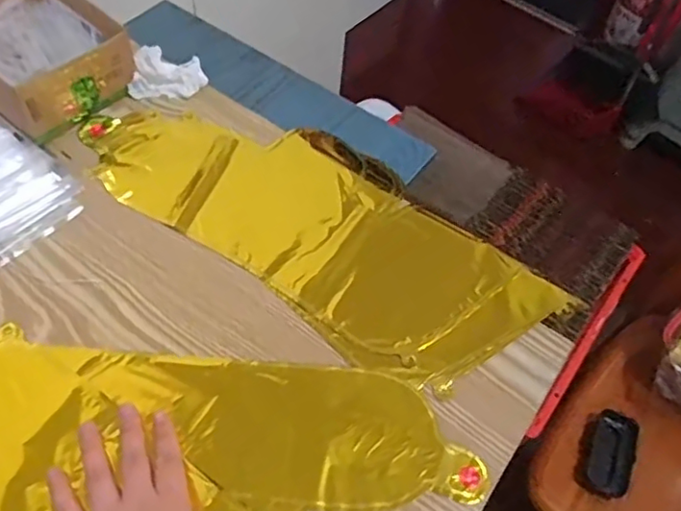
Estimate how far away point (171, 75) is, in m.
0.621
